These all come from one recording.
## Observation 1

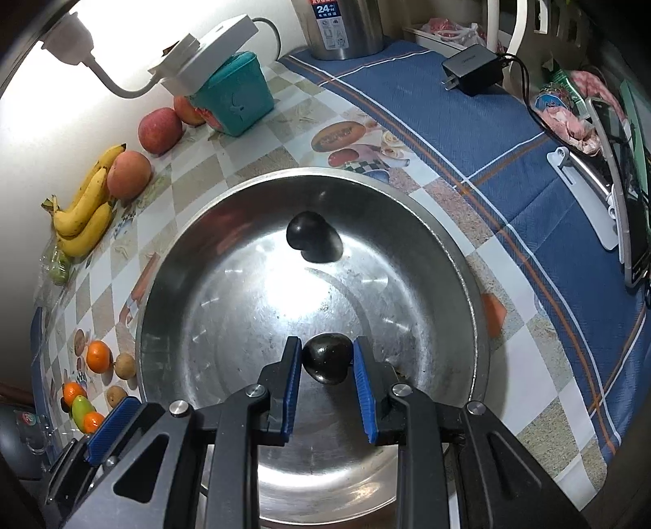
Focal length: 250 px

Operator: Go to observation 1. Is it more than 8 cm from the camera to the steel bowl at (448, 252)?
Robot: Yes
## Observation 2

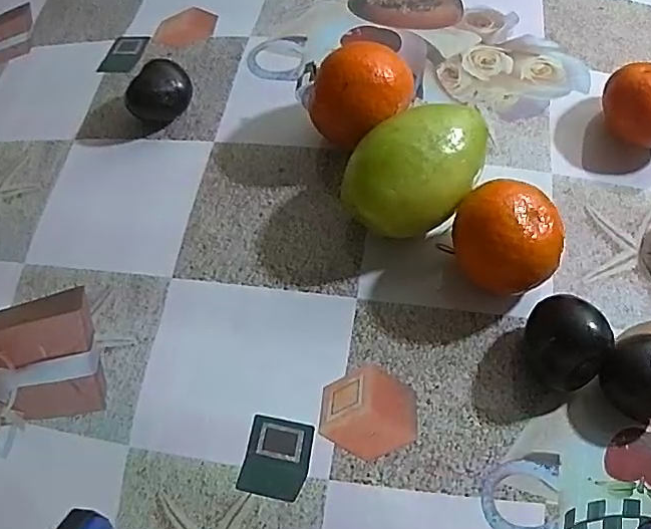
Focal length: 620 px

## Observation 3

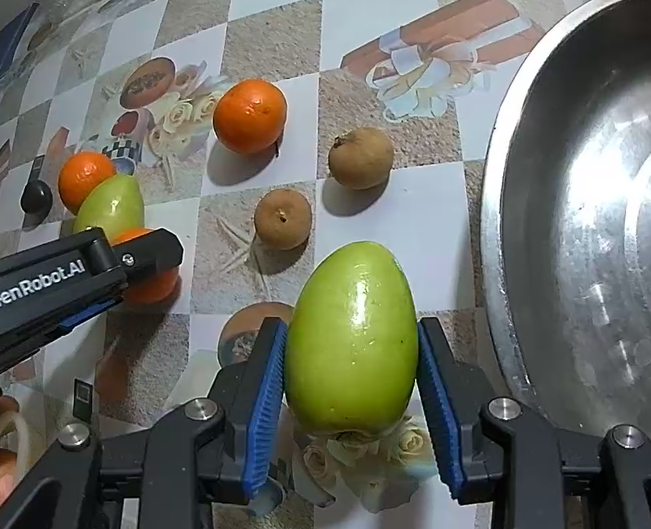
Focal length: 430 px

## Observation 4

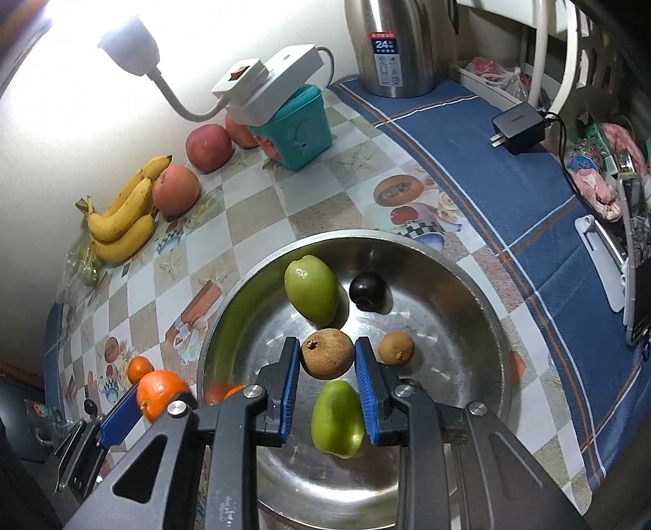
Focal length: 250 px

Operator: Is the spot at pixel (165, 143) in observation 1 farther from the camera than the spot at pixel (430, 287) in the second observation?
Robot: Yes
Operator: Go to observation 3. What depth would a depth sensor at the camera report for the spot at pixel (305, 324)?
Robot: Roughly 10.8 cm
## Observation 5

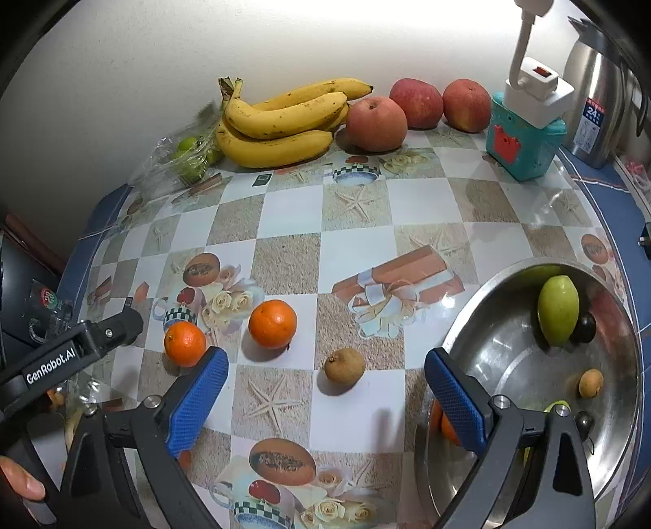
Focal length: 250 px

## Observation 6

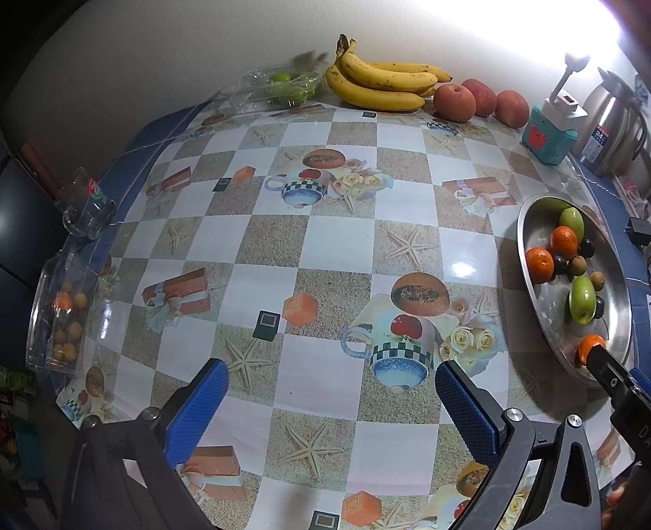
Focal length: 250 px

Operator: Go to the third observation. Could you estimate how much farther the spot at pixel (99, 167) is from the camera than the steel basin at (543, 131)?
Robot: Roughly 7.7 cm
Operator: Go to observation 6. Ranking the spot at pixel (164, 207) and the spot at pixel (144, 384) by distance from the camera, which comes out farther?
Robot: The spot at pixel (164, 207)
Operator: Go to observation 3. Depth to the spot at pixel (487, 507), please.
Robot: Roughly 13.7 cm
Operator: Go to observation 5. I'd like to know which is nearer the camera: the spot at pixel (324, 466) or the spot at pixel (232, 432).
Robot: The spot at pixel (324, 466)
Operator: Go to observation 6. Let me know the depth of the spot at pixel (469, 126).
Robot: Roughly 30.4 cm
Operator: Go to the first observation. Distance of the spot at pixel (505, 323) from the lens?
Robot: Roughly 12.7 cm
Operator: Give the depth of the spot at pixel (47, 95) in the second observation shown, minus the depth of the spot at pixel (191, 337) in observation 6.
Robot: 6.1 cm
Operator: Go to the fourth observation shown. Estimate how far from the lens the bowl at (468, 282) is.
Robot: Roughly 15.2 cm
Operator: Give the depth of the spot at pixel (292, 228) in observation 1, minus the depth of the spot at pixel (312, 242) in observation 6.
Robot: -7.5 cm
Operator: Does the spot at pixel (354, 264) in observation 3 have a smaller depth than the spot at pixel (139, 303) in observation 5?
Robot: Yes
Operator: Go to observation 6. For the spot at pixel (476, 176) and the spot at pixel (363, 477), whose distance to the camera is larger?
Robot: The spot at pixel (476, 176)
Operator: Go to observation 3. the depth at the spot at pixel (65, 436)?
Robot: Roughly 6.9 cm
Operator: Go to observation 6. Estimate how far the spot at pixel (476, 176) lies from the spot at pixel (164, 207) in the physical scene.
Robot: Roughly 42.4 cm
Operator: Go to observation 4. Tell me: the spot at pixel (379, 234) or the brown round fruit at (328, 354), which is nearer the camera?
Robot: The brown round fruit at (328, 354)
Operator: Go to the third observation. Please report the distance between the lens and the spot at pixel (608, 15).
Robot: Roughly 12.4 cm
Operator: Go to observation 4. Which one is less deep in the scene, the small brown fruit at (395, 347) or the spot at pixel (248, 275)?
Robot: The small brown fruit at (395, 347)
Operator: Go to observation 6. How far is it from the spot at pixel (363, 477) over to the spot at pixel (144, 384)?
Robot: Roughly 22.7 cm
